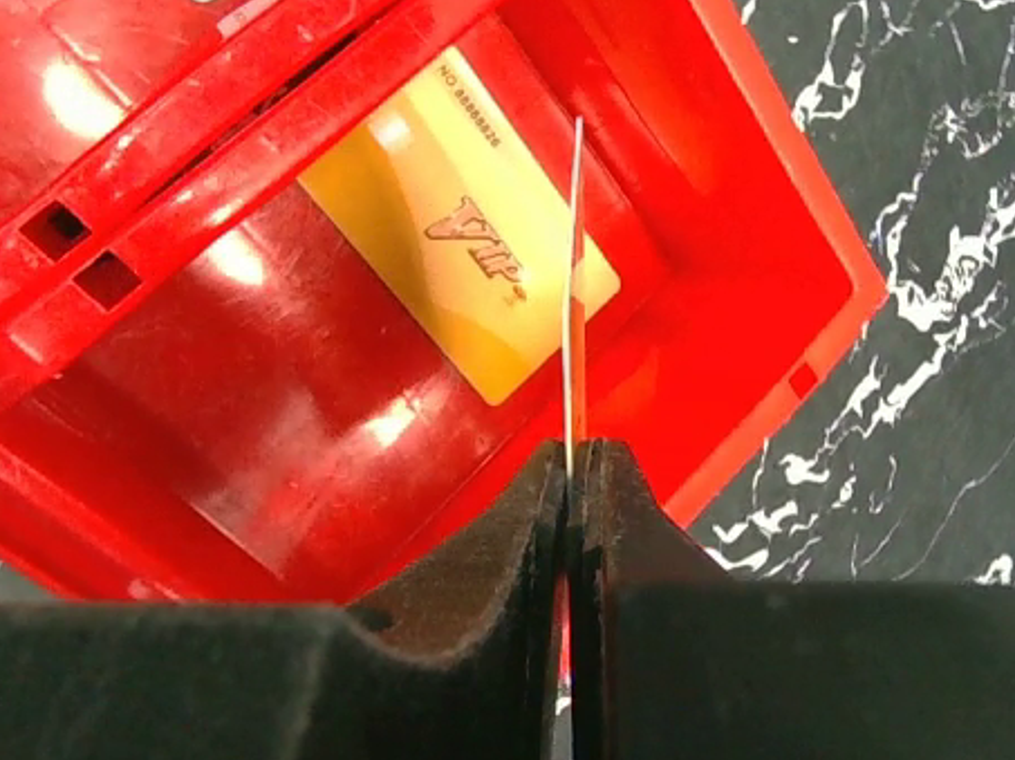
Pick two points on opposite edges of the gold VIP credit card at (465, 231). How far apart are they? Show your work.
Real span ≈ 5.2 cm
Edge pixels: (395, 292), (540, 169)
Span in the image = √((540 - 395)² + (292 - 169)²) = 190 px
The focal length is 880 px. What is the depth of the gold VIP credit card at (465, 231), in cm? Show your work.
Distance from the camera = focal length · real span / span in the image = 880 · 5.2 / 190 = 24.1 cm
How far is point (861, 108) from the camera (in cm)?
30.4
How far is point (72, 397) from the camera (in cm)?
19.8
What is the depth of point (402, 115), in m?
0.223
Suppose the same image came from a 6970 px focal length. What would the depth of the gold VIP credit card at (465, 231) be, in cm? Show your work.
Distance from the camera = focal length · real span / span in the image = 6970 · 5.2 / 190 = 190.8 cm
